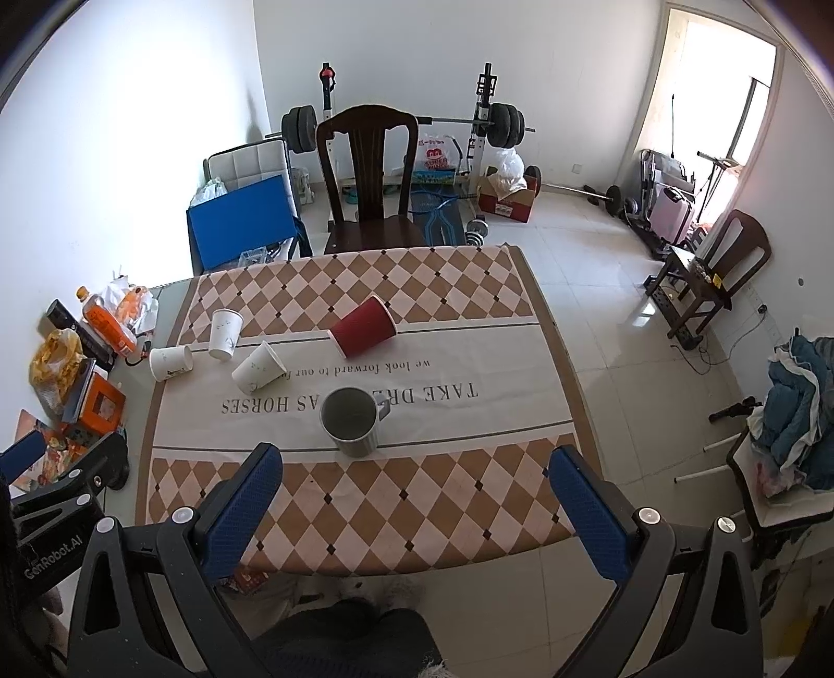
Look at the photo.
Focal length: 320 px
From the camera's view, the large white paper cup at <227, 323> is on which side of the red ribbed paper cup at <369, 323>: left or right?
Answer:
Left.
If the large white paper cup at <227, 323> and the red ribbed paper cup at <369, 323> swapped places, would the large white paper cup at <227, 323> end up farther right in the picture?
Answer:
Yes.
